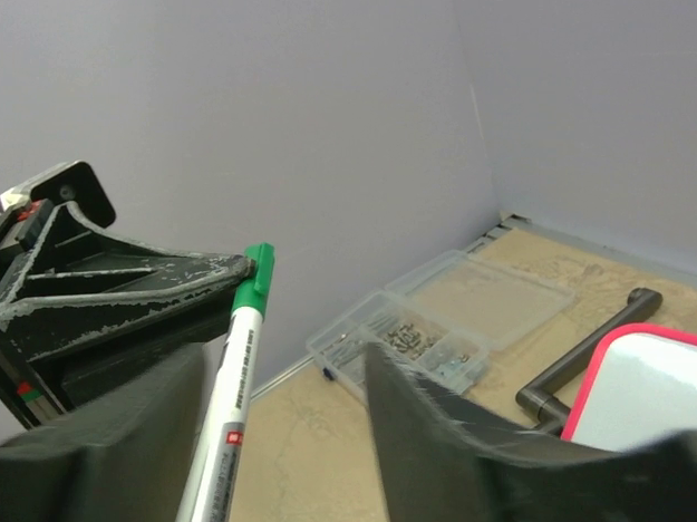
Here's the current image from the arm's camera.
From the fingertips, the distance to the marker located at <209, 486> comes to 5.2 cm.
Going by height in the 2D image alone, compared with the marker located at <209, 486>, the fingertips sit higher.
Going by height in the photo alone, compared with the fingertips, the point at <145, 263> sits higher.
